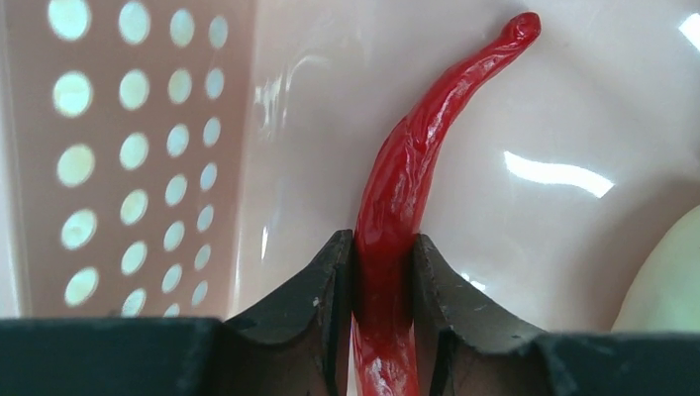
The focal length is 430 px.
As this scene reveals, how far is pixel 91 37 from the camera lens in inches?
3.48

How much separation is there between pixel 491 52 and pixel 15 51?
10.9 cm

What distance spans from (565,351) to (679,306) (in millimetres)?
98

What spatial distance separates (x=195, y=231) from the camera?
14.2 centimetres

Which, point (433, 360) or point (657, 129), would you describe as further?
point (657, 129)

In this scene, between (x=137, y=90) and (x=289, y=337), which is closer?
(x=289, y=337)

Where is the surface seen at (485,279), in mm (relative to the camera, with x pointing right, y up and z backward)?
(48, -29, -150)

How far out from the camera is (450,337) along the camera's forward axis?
65 mm

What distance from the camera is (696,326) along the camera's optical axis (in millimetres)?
98

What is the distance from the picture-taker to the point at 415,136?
4.89 inches

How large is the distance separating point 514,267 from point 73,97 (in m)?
0.13

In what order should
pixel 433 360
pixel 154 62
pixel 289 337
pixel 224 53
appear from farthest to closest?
pixel 224 53 > pixel 154 62 > pixel 433 360 > pixel 289 337

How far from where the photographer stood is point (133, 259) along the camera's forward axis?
0.12 metres

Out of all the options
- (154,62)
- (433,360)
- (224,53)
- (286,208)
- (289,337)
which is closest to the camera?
(289,337)

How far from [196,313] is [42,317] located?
63 millimetres

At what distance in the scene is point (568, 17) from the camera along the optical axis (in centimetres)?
11.7

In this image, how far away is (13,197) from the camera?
83 millimetres

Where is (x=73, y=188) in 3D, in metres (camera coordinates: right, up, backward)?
(-0.058, 0.002, -0.095)

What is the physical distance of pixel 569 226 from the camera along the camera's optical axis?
0.446ft

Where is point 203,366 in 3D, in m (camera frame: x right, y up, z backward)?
(-0.012, -0.014, -0.037)

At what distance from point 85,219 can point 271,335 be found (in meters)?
0.06

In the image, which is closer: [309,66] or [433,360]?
[433,360]

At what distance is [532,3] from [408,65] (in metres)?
0.04
